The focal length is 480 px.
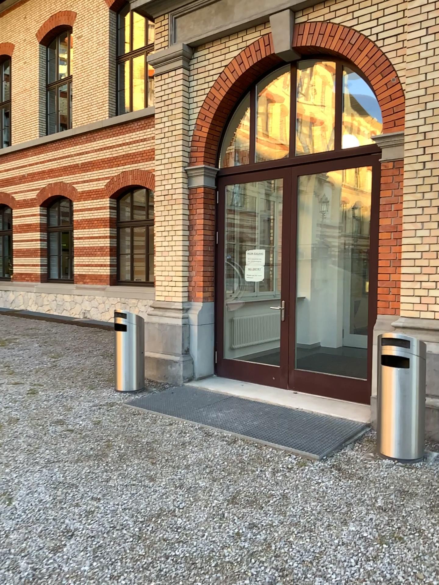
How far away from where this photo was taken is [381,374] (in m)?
4.00

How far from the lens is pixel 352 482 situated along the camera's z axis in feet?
11.6

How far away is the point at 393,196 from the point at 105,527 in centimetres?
386

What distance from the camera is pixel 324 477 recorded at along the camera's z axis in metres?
3.61

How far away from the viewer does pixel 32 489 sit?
3.41 metres

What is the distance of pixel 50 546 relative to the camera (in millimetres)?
2762

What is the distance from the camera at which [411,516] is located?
308 cm

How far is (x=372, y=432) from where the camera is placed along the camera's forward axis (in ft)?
14.5

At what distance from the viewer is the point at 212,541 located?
2828 millimetres

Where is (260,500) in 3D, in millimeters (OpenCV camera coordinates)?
(286, 1455, 3289)

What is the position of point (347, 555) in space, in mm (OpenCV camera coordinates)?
(716, 1495, 2691)

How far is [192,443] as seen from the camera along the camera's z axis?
4.25m

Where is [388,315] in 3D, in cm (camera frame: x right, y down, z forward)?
(169, 29, 483)

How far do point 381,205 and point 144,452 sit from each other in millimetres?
3284
